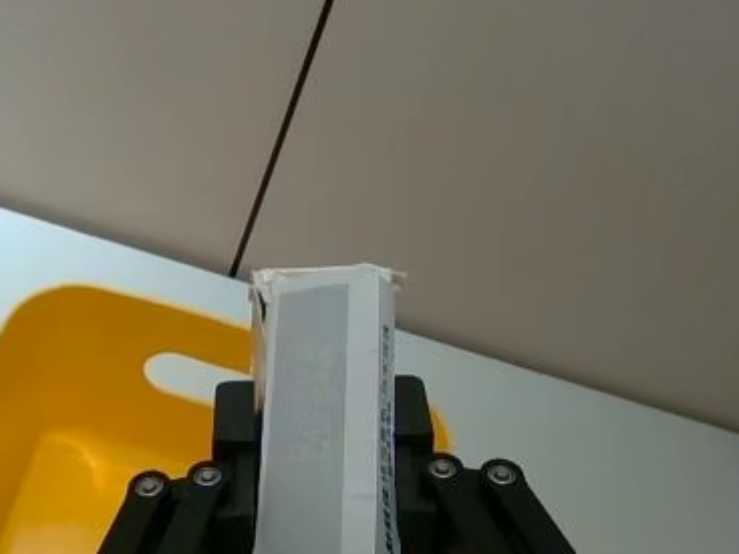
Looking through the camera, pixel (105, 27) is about 41 cm away.
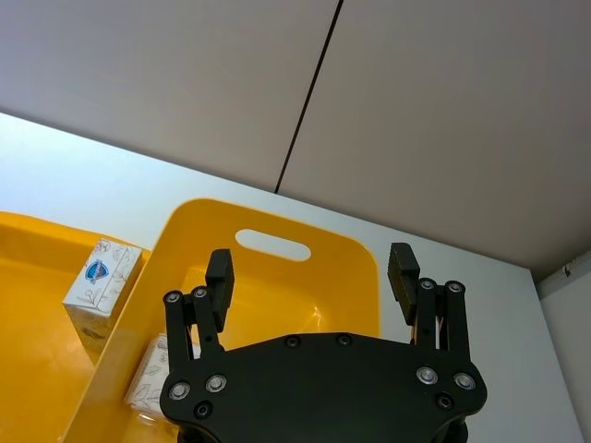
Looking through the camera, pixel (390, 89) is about 39 cm away.
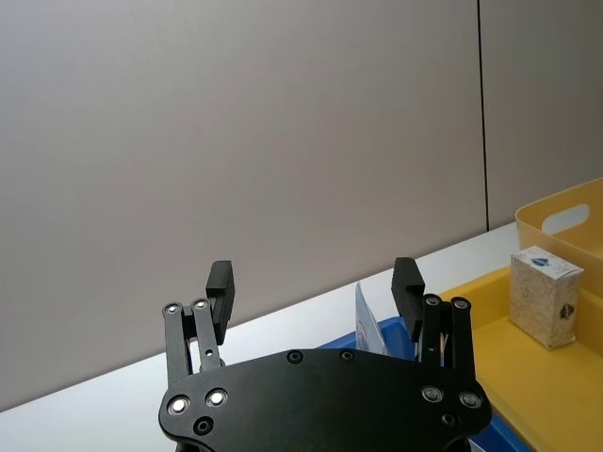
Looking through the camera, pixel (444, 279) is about 60 cm away.
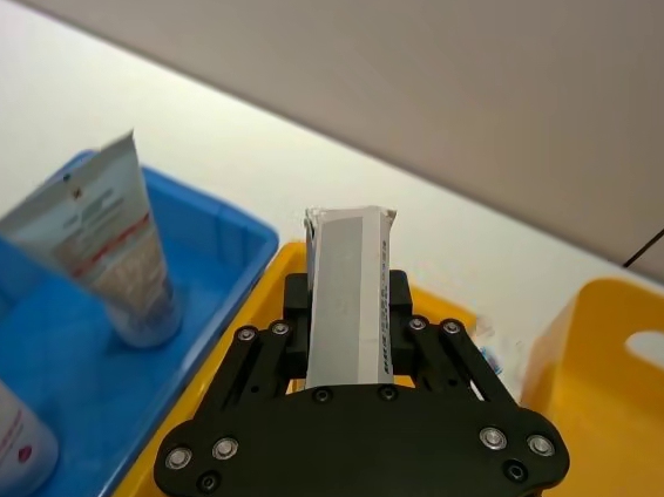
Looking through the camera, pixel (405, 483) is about 10 cm away.
